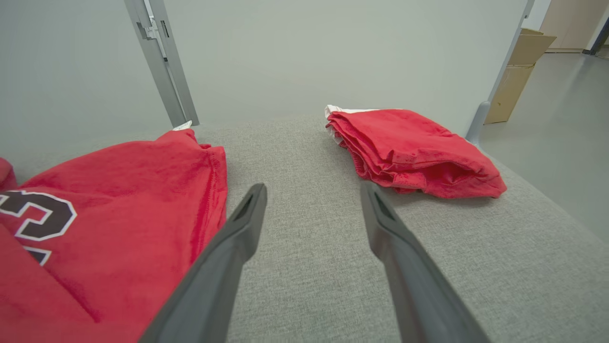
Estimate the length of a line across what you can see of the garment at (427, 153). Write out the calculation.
True span ≈ 16.3 cm
Edges: (339, 144), (490, 161)
Span in the image = sqrt((490 - 339)^2 + (161 - 144)^2) = 152 px
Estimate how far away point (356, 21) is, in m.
0.59
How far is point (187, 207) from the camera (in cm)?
21.7
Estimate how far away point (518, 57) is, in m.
1.00
